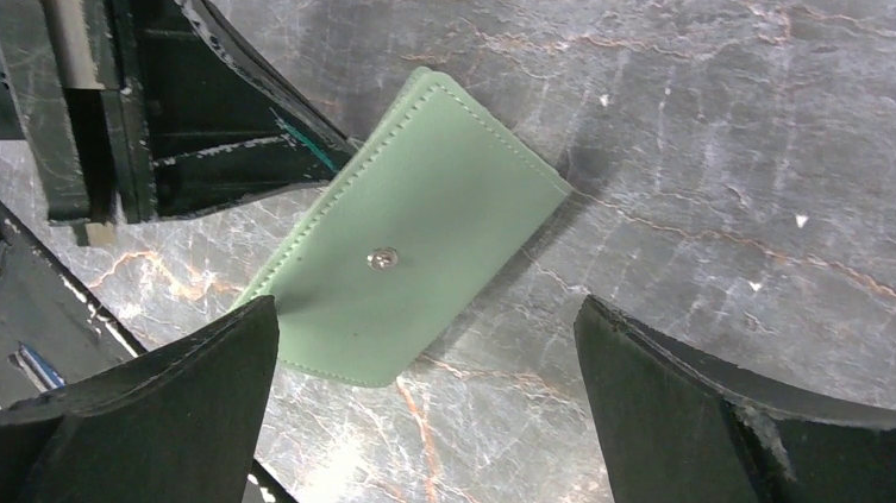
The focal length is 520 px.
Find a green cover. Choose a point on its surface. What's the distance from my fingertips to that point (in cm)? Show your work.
Where the fingertips would meet: at (426, 305), depth ≈ 15.0 cm
Green cover: at (446, 193), depth ≈ 15.1 cm
Forward = object depth - fingertip depth = 15.1 - 15.0 = 0.1 cm
Right of the fingertips ≈ 0.6 cm
Down from the fingertips ≈ -3.3 cm
Straight-line distance = √(forward² + right² + down²) = √(0.1² + 0.6² + (-3.3)²) = 3.4 cm
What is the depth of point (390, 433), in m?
0.222
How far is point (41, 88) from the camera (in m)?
0.123
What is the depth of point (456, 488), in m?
0.210
